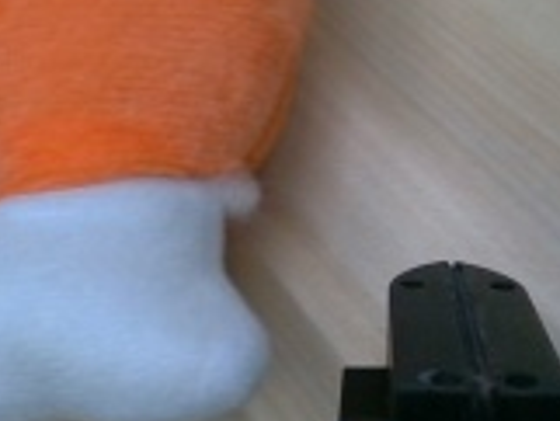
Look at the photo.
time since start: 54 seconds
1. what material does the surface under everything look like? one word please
wood
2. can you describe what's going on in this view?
a soft, fuzzy item in orange and pale bluish white fills the left side, resting on a light wood-grain surface. a black gripper pokes in from the bottom right, and the picture is a bit blurry.
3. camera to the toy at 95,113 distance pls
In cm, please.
11.3
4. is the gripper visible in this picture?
yes, part of it shows at the lower right.
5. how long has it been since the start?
it's been 54 seconds since the start.
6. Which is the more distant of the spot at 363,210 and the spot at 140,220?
spot at 363,210
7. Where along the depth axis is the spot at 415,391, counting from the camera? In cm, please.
7.1
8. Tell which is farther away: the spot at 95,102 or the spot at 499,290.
spot at 95,102
